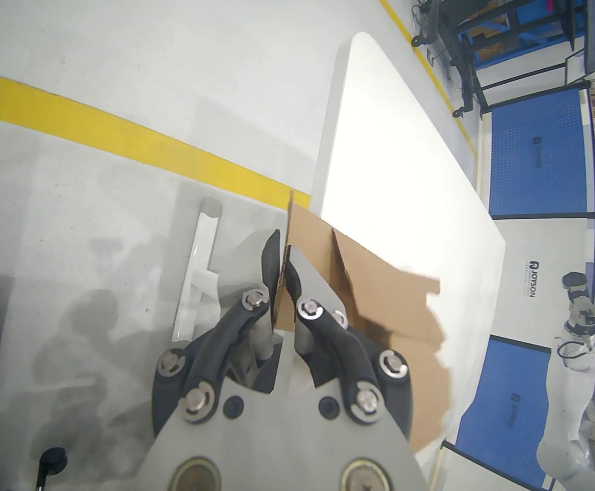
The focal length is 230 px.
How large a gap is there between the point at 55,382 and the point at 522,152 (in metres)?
4.343

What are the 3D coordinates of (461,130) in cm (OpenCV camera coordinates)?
(182.7, -127.7, 250.2)

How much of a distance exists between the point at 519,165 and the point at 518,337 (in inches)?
80.94

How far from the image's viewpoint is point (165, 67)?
0.615 meters

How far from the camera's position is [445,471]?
2.608m

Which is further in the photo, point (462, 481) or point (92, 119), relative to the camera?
point (462, 481)

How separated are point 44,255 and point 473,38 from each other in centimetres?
342.1

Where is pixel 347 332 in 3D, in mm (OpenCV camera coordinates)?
(18, 31, 80)

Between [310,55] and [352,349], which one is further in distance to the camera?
[310,55]

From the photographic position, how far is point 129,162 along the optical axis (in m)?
0.571

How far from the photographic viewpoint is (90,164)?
1.691 ft

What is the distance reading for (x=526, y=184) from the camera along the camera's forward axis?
8.709 feet

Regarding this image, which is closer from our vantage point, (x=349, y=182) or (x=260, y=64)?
(x=349, y=182)

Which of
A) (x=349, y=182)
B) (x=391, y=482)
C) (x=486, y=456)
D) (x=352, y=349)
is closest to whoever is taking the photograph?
(x=391, y=482)

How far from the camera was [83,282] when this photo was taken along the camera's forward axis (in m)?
0.508

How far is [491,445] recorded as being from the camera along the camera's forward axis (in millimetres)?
2386

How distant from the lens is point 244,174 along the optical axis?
799 millimetres

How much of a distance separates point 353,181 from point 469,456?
4.076 metres

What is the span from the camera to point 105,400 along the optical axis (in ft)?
1.739

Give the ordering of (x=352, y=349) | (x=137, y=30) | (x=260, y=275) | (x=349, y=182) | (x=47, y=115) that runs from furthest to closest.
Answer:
(x=137, y=30)
(x=47, y=115)
(x=349, y=182)
(x=260, y=275)
(x=352, y=349)

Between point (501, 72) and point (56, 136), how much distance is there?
3.990 metres

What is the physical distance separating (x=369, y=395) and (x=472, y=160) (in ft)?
12.204

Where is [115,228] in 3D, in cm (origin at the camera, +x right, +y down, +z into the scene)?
(-48.4, -4.6, 55.5)
